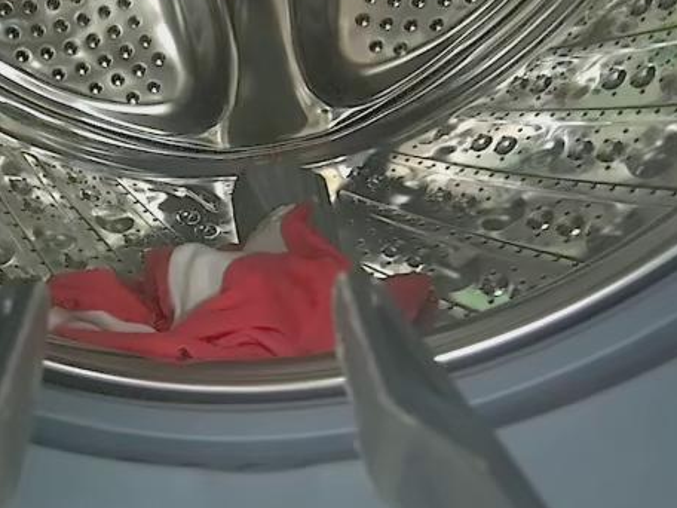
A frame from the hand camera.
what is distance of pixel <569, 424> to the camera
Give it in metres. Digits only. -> 0.231
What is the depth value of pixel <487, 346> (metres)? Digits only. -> 0.244
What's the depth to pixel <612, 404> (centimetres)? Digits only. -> 23.1
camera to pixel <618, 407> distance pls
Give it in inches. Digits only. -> 9.0
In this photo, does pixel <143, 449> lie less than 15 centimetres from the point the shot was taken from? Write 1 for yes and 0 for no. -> 0
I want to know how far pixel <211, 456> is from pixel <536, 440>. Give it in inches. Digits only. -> 3.9
